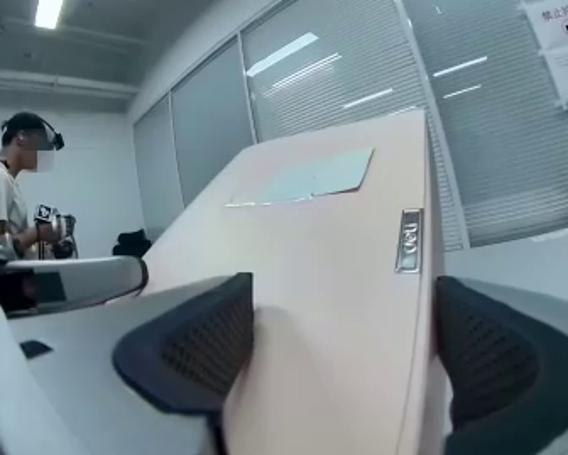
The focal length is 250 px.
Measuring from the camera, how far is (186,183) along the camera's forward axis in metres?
2.179

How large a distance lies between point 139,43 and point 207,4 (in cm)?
130.8

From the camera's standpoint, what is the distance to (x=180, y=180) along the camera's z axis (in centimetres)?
225.4

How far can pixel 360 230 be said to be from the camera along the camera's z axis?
0.375 ft

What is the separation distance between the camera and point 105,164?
285.6cm

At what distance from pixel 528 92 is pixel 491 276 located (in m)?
0.720

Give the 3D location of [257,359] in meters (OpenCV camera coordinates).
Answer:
(-0.011, 0.052, 0.102)

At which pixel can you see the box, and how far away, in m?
(338, 303), 0.104 m

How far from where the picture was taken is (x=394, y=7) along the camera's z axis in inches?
31.48

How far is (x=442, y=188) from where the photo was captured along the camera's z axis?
36.60 inches

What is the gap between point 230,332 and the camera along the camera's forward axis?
9.4 centimetres

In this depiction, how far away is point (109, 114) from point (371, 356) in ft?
12.647

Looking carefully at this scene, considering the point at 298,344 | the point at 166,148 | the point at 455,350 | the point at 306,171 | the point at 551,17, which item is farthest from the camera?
the point at 166,148

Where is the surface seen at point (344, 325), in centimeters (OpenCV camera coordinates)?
(2.1, 3.8, 9.6)

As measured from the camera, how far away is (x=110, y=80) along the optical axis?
107.14 inches

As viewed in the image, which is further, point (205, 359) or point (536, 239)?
point (536, 239)

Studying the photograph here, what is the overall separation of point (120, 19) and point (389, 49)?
323.1 cm

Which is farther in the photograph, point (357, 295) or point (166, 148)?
point (166, 148)
